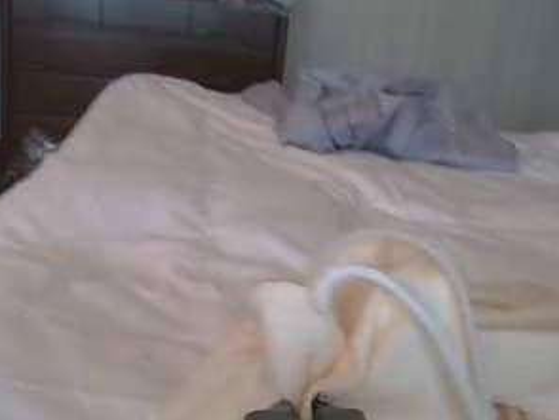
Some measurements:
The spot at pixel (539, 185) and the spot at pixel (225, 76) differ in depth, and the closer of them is the spot at pixel (539, 185).
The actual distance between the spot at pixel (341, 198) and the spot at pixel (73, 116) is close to 245.9 centimetres.
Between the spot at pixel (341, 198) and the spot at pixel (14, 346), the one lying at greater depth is the spot at pixel (341, 198).
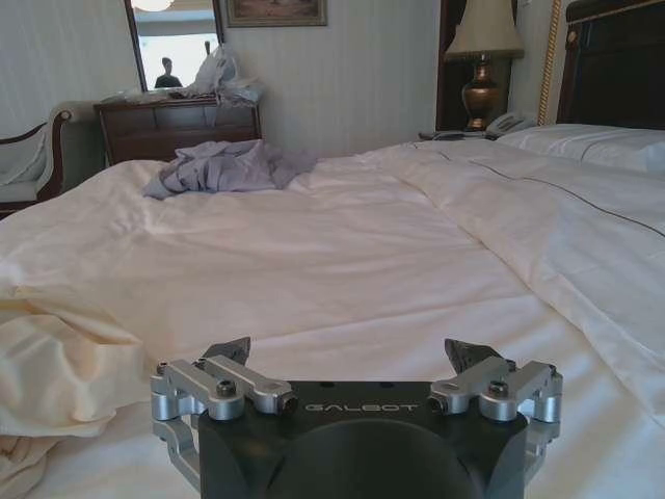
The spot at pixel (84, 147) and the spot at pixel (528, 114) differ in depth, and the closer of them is the spot at pixel (528, 114).
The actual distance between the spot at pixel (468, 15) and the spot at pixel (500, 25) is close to 20.0 centimetres.
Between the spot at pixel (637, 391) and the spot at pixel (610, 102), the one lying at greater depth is the spot at pixel (610, 102).
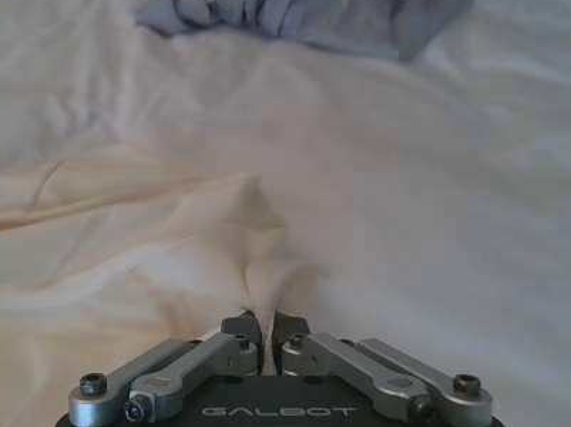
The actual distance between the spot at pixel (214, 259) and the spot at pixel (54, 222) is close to 11.5 centimetres.
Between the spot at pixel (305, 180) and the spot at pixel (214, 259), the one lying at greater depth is the spot at pixel (305, 180).
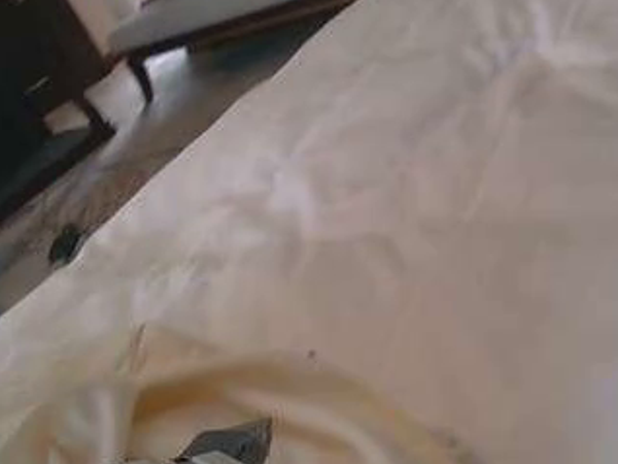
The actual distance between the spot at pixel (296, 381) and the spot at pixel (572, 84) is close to 39.6 centimetres.
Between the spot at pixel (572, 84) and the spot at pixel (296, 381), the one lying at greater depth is the spot at pixel (572, 84).
